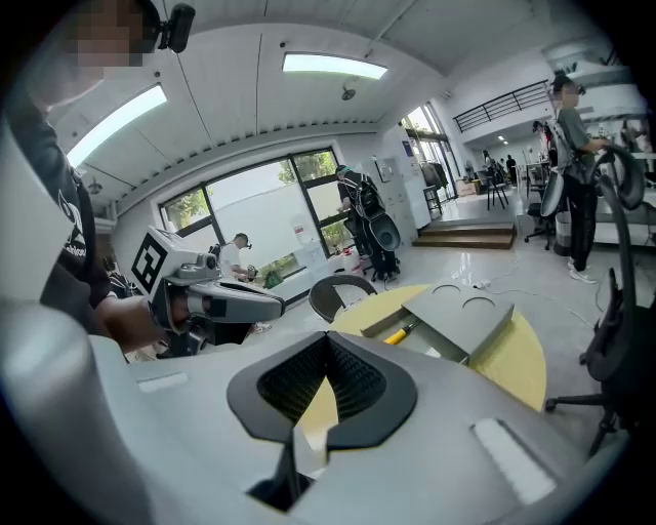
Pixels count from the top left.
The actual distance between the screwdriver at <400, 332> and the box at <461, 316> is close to 16 cm.
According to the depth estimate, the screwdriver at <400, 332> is 36 cm from the camera.
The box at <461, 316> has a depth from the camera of 28 cm.
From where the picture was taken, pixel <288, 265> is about 276 cm away.
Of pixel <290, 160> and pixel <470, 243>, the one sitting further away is pixel <290, 160>.
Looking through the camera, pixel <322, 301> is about 104 cm away.
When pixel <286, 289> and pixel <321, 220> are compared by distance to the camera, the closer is pixel <286, 289>.
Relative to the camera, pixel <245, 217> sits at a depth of 243 cm.
